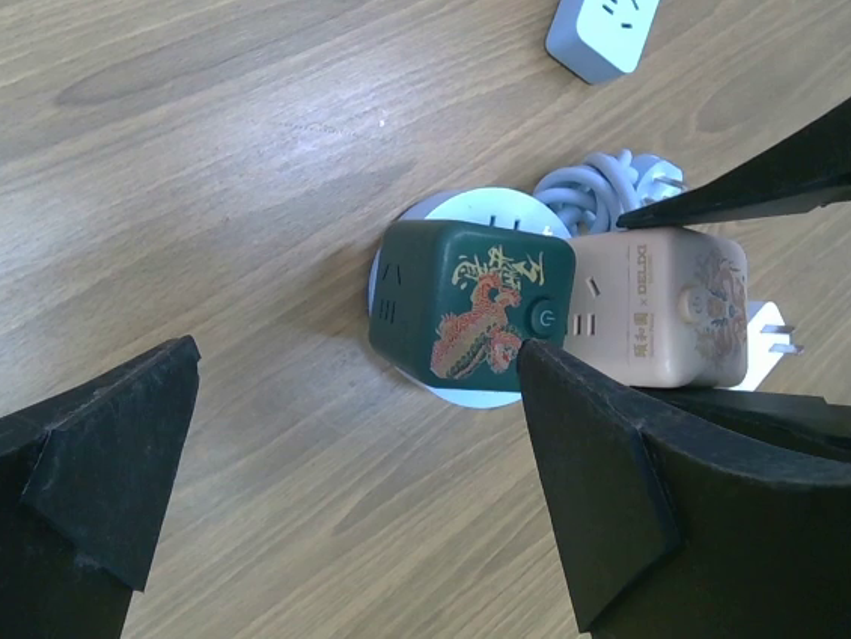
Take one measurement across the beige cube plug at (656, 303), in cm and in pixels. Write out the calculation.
True span ~ 5.3 cm
Edges: (656, 229), (656, 386)
Span in pixels = 386 - 229 = 157 px
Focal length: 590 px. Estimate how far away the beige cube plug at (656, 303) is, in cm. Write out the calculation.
Depth = focal length * true span / span in pixels = 590 * 5.3 / 157 = 19.9 cm
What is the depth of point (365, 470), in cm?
27.6
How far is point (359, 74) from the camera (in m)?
0.271
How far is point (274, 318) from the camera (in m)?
0.257
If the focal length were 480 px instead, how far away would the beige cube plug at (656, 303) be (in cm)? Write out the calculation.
Depth = focal length * true span / span in pixels = 480 * 5.3 / 157 = 16.2 cm
